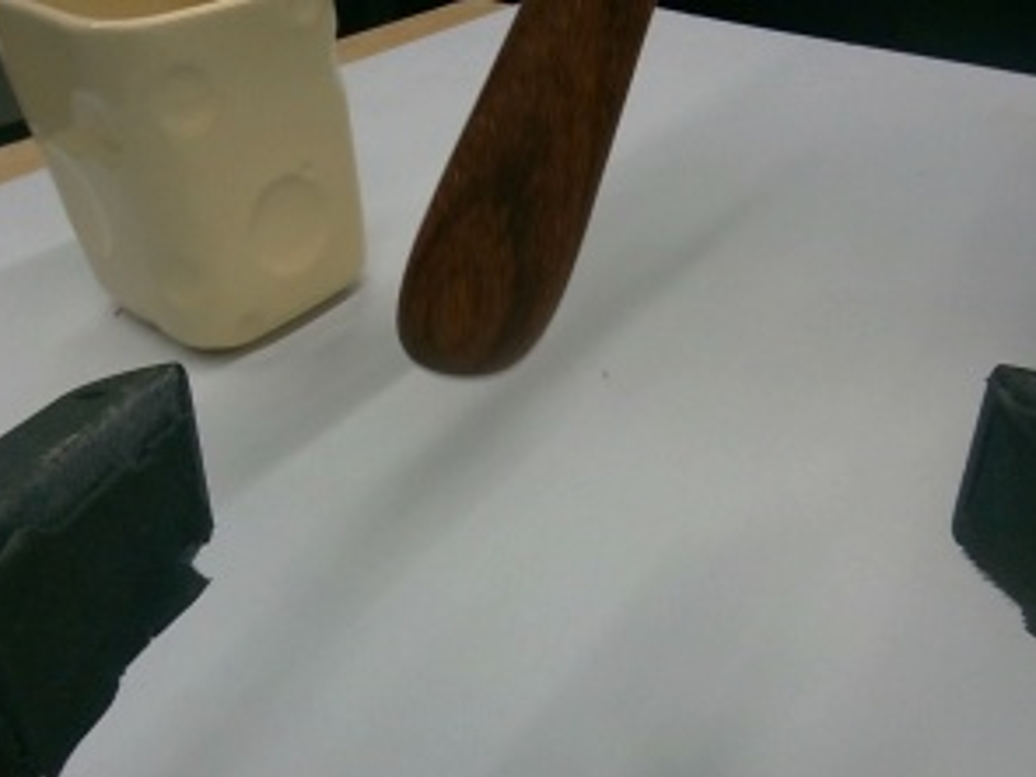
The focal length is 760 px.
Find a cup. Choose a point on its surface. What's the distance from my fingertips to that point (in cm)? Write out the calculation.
Where the fingertips would meet: at (562, 387), depth ≈ 10.8 cm
Cup: at (180, 92), depth ≈ 20.5 cm
Ahead = object depth − fingertip depth = 20.5 − 10.8 = 9.7 cm
Right of the fingertips ≈ -10.0 cm
Down from the fingertips ≈ -8.5 cm
Total distance = √(ahead² + right² + down²) = √(9.7² + (-10.0)² + (-8.5)²) = 16.3 cm
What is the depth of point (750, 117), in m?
0.438
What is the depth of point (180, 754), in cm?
16.6
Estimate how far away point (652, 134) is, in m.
0.419
